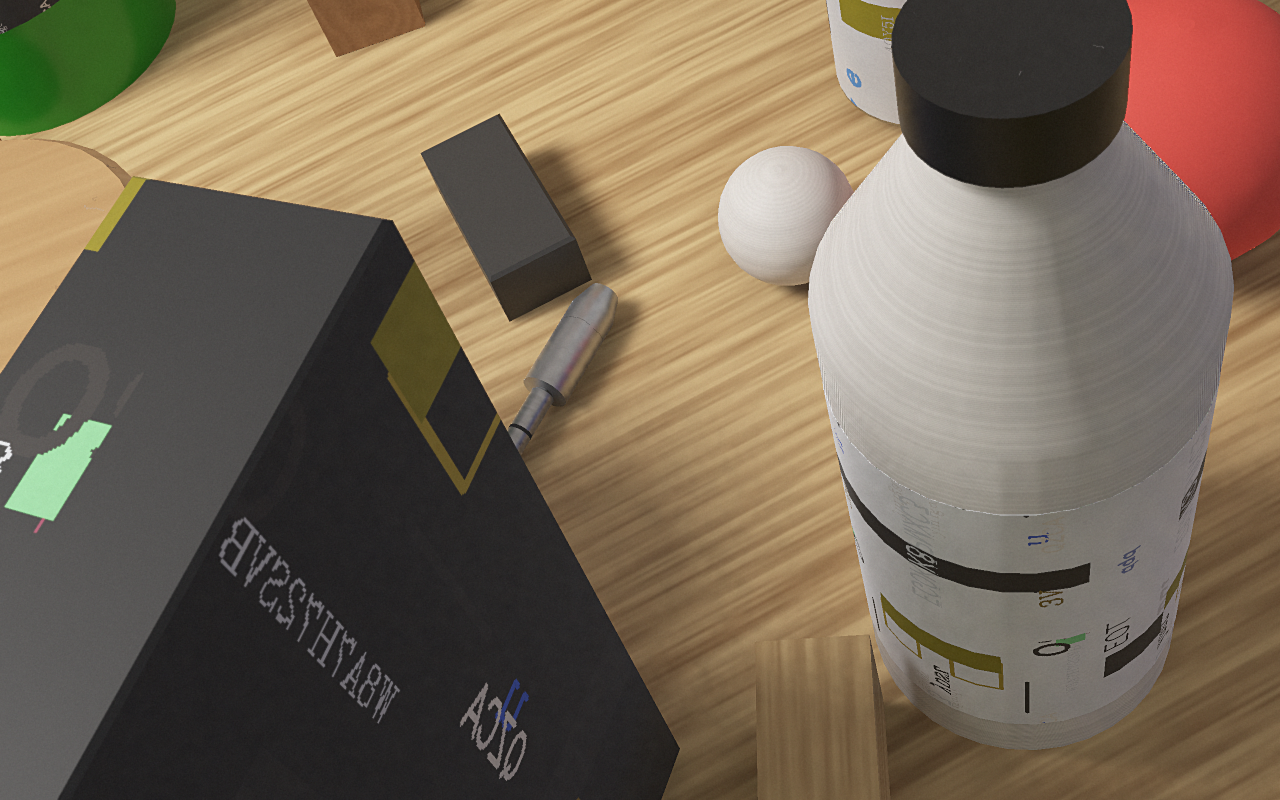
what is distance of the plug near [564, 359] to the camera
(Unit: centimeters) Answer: Approximately 38.3 cm
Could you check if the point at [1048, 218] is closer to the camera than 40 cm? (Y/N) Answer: Y
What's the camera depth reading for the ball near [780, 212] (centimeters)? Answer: Approximately 36.7 cm
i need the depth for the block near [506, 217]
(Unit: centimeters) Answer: Approximately 40.3 cm
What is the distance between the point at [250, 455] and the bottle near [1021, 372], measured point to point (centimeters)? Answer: Approximately 10.7 cm
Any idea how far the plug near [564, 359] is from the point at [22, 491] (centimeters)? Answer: Approximately 22.0 cm
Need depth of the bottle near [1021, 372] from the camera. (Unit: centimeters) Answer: Approximately 21.1 cm
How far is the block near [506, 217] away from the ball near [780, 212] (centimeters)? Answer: Approximately 7.9 cm
